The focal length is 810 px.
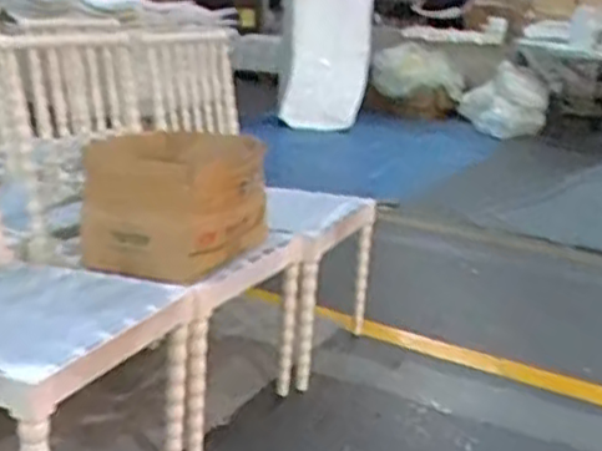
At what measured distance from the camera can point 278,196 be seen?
7.137 feet

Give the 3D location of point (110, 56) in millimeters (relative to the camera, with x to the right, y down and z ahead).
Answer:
(-482, -428, 2082)

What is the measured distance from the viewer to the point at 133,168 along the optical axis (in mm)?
1608

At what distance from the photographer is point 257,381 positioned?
2.176 metres

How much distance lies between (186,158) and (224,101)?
0.821m

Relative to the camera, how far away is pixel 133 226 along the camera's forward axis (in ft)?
5.439

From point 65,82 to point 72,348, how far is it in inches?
37.77

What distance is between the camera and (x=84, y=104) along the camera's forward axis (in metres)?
2.127

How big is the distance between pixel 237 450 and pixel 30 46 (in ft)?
3.660

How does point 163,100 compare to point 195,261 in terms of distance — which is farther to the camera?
point 163,100

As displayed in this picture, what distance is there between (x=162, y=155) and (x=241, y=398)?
28.14 inches

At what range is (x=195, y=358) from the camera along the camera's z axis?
1651mm

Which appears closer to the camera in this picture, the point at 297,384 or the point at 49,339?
the point at 49,339

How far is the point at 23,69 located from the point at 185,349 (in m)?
0.895

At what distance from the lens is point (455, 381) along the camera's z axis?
2.263m

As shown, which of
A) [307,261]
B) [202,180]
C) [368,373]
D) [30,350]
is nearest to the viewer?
[30,350]

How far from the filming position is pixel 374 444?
1963mm

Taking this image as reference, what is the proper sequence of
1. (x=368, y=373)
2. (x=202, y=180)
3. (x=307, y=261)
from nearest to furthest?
(x=202, y=180) < (x=307, y=261) < (x=368, y=373)

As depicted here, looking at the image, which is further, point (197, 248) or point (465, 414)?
point (465, 414)

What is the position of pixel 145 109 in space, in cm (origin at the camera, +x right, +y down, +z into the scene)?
(-40.5, -30.3, 213.5)

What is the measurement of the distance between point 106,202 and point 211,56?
32.84 inches

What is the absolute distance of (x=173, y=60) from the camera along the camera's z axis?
2.166 metres

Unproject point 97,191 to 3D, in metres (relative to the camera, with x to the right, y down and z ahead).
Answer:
(-0.407, -0.069, 1.652)
